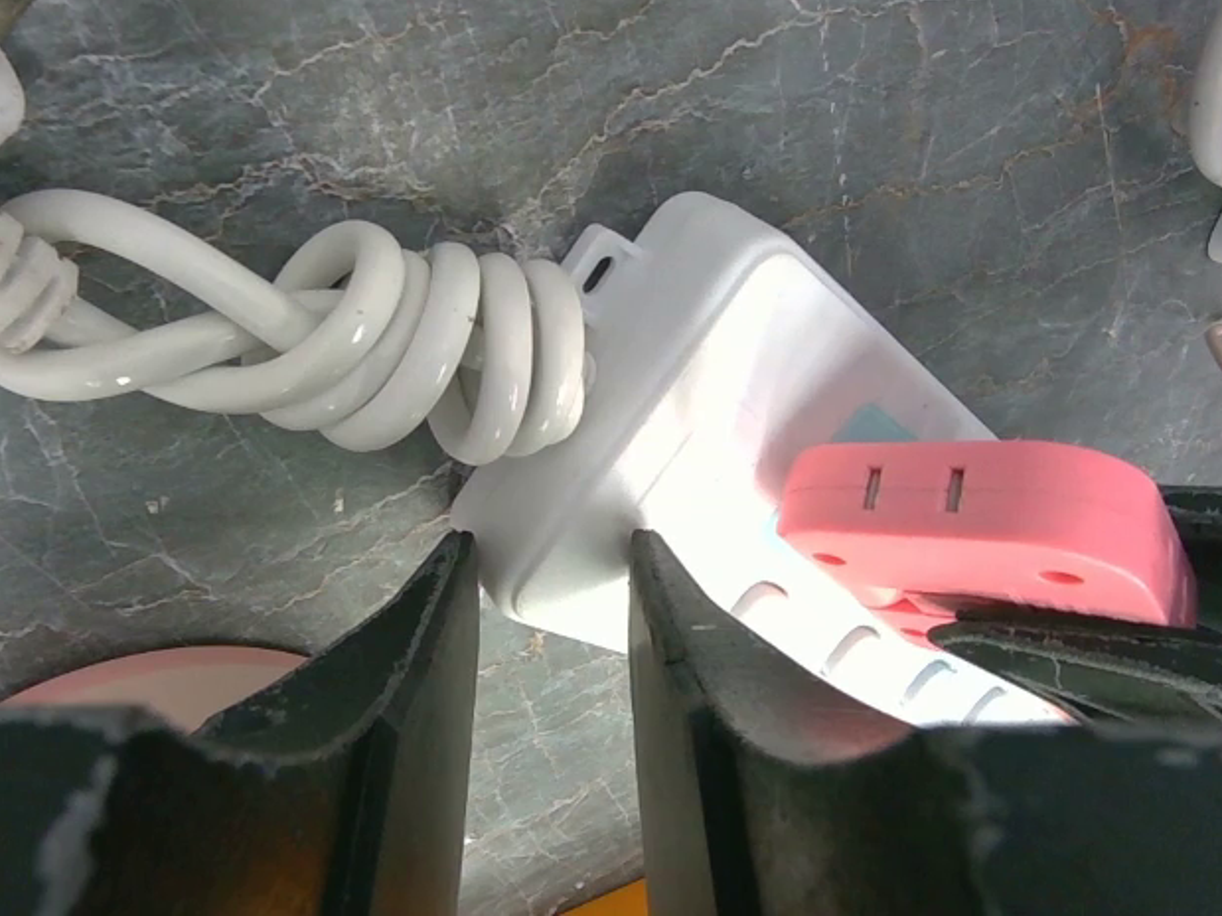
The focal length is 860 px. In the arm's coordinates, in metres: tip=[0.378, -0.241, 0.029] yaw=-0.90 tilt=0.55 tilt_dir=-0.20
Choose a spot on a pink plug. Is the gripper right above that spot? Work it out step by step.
Pink plug: at (940, 526)
Spot straight below the gripper: (551, 551)
Offset right in the image ≈ 0.043 m
Offset up in the image ≈ 0.018 m
Image right, in the arm's axes = (cos(yaw), sin(yaw)) = (cos(-0.90), sin(-0.90)) = (0.622, -0.783)
Image up, in the arm's axes = (-sin(yaw), cos(yaw)) = (0.783, 0.622)
Move = offset right × image right + offset up × image up = 0.043 × (0.622, -0.783) + 0.018 × (0.783, 0.622) = (0.041, -0.022) m
Target = tip + move = (0.378, -0.241) + (0.041, -0.022) = (0.419, -0.263) m
Length of the move = √(0.041² + (-0.022)²) = 0.047 m
Lined up (within 0.02 m)? 0.047 ≥ 0.02, so no
